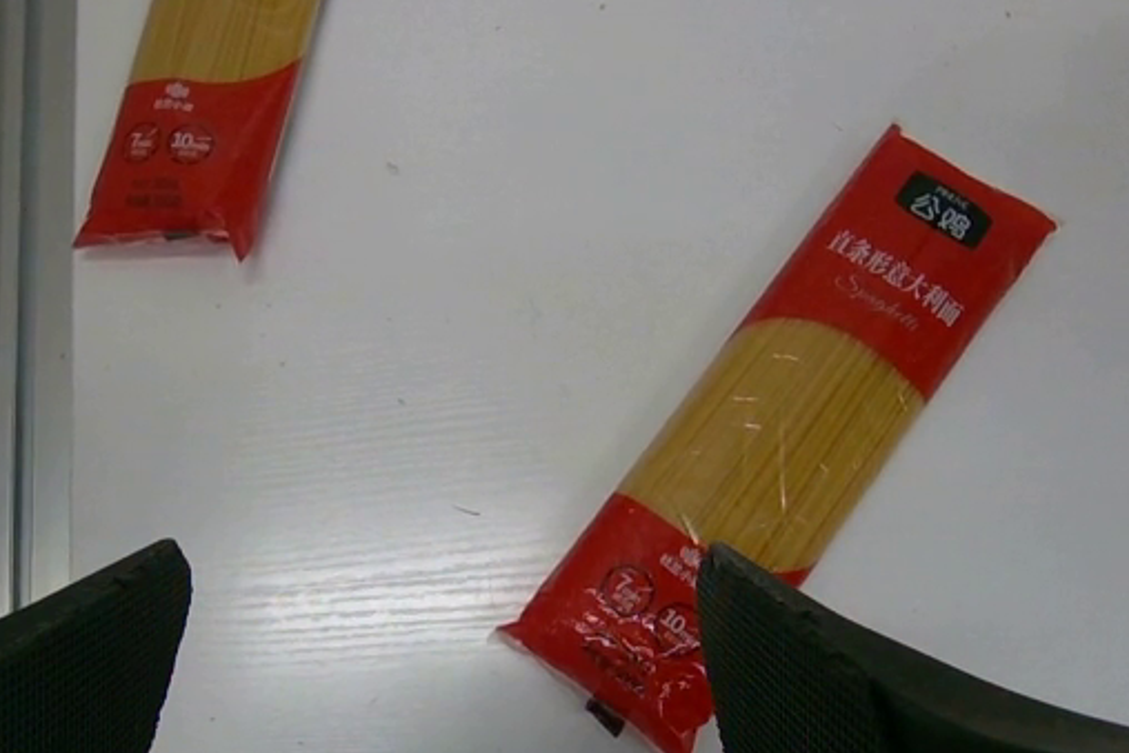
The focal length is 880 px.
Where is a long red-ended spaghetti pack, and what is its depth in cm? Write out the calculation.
Position in the image: (774, 445)
Edge pixels: (590, 706), (954, 167)
Span in the image = sqrt((954 - 590)^2 + (706 - 167)^2) = 650 px
Real span ≈ 28.0 cm
Depth = focal length * real span / span in the image = 880 * 28.0 / 650 = 37.9 cm
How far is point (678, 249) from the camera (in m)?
0.401
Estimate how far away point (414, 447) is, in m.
0.384
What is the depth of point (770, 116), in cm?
41.5
